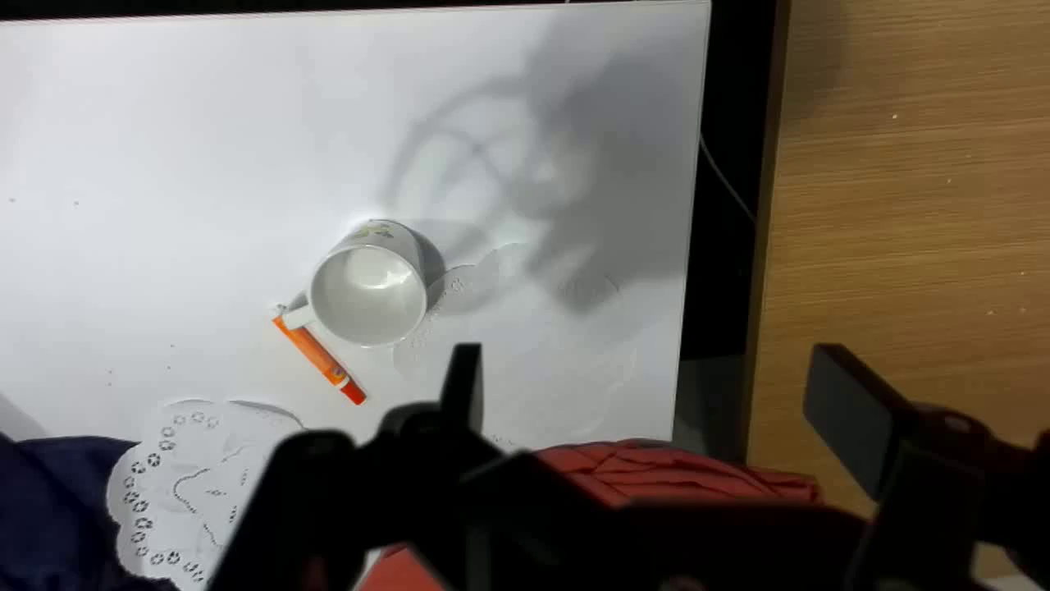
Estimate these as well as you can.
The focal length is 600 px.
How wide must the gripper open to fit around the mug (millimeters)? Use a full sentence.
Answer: A grasp on the mug requires a jaw opening of about 104 mm.
